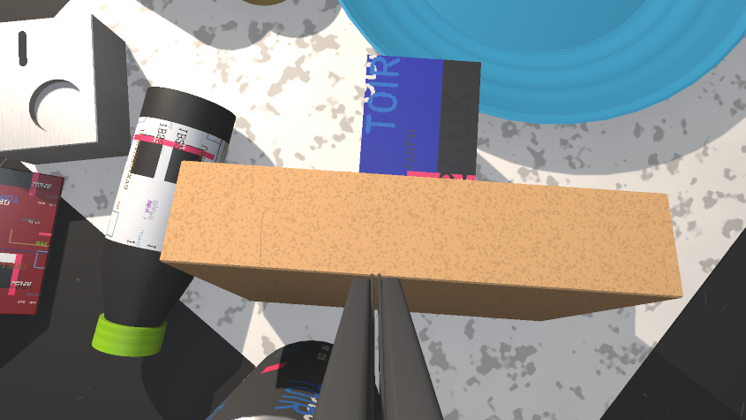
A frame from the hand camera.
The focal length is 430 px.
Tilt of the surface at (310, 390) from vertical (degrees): 0
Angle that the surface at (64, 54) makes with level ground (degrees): 0
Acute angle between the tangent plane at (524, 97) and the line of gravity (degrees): 66
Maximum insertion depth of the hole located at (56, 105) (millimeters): 3
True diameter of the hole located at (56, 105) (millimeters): 27
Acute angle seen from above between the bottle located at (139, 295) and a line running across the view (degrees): 77
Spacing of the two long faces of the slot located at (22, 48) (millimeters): 4
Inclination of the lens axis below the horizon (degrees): 85
